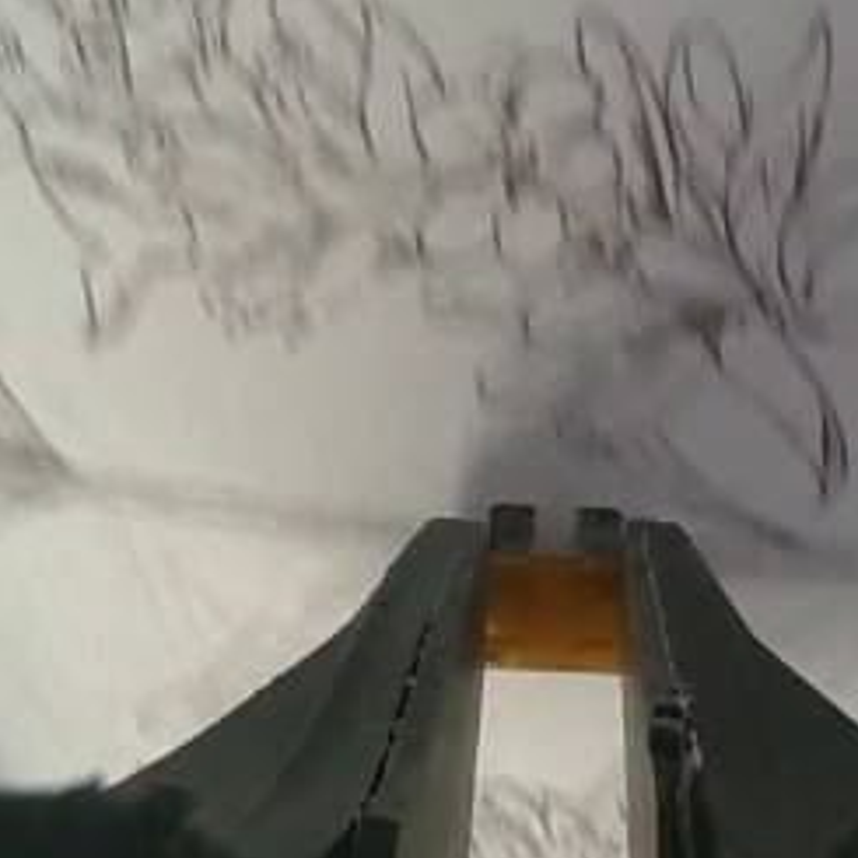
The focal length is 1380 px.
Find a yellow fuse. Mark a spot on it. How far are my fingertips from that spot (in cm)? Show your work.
Where the fingertips would meet: at (515, 556), depth ~ 14.9 cm
Yellow fuse: at (551, 607), depth ~ 14.2 cm
Forward = object depth - fingertip depth = 14.2 - 14.9 = -0.7 cm
Right of the fingertips ~ 0.4 cm
Down from the fingertips ~ 0.5 cm
Straight-line distance = sqrt(forward**2 + right**2 + down**2) = sqrt((-0.7)**2 + 0.4**2 + 0.5**2) = 0.9 cm
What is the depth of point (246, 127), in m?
0.14
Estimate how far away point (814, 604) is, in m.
0.15
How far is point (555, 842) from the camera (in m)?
0.17
